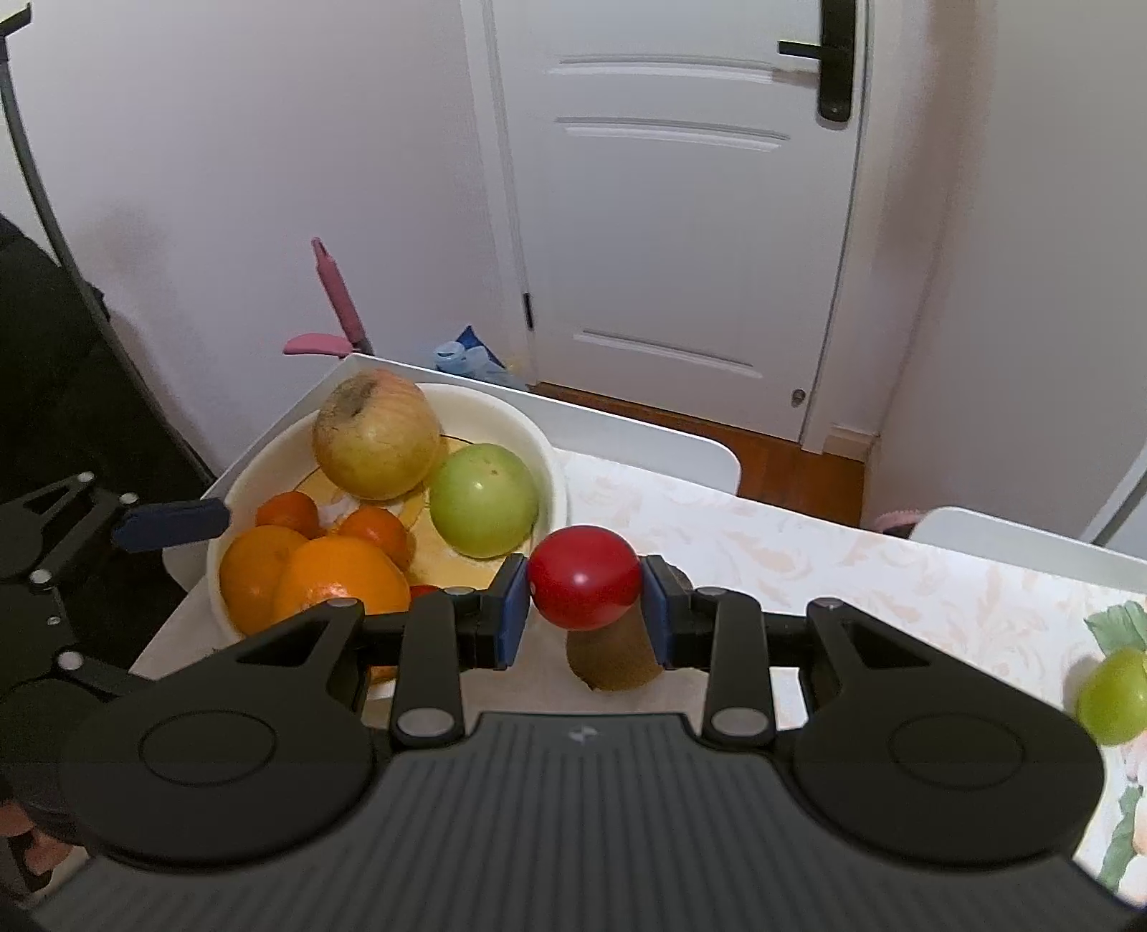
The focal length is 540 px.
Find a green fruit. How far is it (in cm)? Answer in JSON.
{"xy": [484, 493], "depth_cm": 24.3}
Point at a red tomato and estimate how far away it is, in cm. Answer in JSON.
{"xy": [583, 574], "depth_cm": 12.9}
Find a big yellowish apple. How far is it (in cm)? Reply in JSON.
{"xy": [376, 429], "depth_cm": 26.1}
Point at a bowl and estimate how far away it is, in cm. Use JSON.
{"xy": [472, 416], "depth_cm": 32.2}
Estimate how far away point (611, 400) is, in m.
1.531
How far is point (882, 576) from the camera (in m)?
0.247
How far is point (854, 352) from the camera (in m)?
1.103
